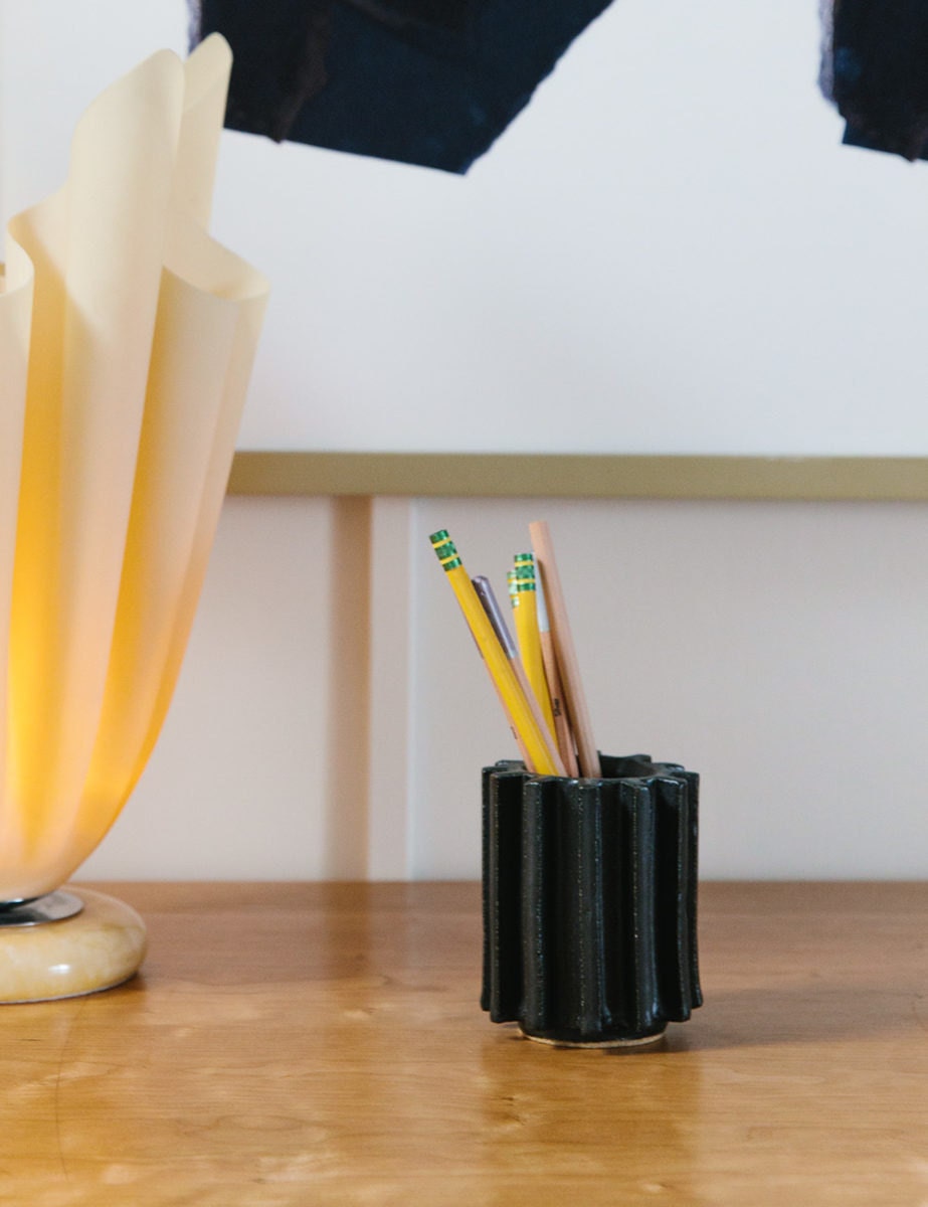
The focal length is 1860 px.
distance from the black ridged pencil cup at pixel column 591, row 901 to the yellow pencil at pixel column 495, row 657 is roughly 9 cm
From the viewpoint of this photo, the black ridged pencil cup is 64 cm away.
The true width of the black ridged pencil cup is 7 cm.
